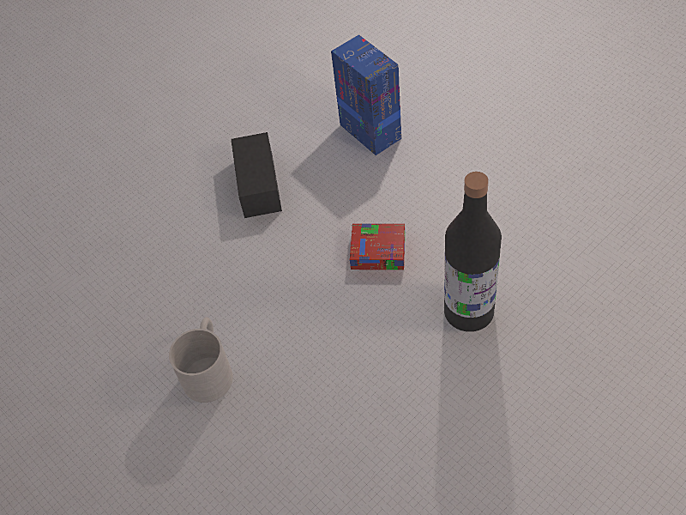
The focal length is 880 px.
The depth at the bottle located at column 472, row 259 is 1.17 metres.
The camera is separated from point column 81, row 379 by 1.33 metres.
Measured in 3D, the distance from the mug located at column 199, row 358 to point column 327, row 65 is 0.67 metres.
From the look of it, point column 327, row 65 is 1.70 metres from the camera.
The box located at column 377, row 246 is at a depth of 1.39 metres.
The mug located at column 199, row 358 is at a depth of 1.32 metres.
The box located at column 377, row 246 and the bottle located at column 472, row 259 are 0.25 metres apart.
